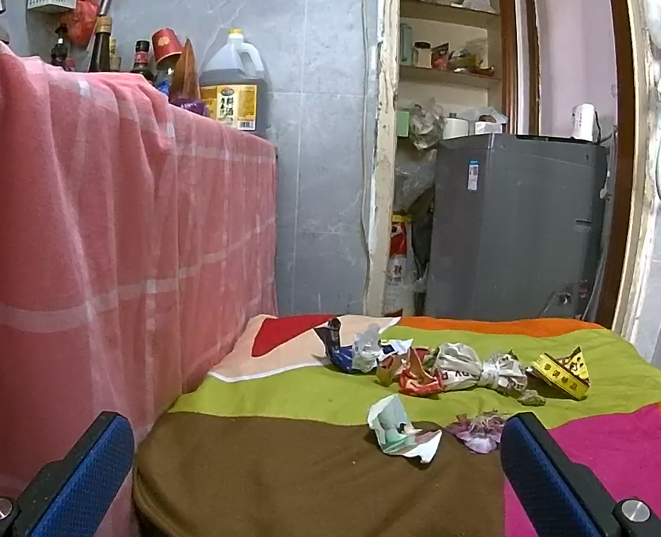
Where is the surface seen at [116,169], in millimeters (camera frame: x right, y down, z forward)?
(-115, -55, 211)

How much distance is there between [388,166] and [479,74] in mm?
1529

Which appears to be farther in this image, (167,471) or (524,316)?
(524,316)

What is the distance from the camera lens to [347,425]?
12.02 inches

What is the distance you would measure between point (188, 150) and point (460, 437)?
307 mm

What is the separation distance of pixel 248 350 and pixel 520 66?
214.9 cm

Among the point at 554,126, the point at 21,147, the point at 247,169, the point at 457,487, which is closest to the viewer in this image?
the point at 21,147

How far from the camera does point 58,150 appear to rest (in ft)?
0.513

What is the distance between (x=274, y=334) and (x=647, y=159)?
1030 millimetres

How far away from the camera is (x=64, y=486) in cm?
6.9

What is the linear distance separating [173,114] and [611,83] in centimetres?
153.3

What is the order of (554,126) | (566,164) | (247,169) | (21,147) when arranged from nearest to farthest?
(21,147), (247,169), (566,164), (554,126)

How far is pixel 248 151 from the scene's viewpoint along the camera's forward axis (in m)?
0.558

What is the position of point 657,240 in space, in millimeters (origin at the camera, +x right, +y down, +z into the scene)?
(867, -87, 906)

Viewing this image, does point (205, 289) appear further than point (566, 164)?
No

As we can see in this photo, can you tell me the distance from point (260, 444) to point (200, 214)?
20.9 centimetres

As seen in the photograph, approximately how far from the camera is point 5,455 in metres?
0.141

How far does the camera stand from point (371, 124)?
2.874ft

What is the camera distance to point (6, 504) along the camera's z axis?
2.27 inches

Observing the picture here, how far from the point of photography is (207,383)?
0.350m

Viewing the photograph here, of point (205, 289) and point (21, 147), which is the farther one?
point (205, 289)

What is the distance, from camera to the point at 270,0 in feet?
2.642

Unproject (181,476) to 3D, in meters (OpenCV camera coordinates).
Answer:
(-0.094, 0.132, 0.241)
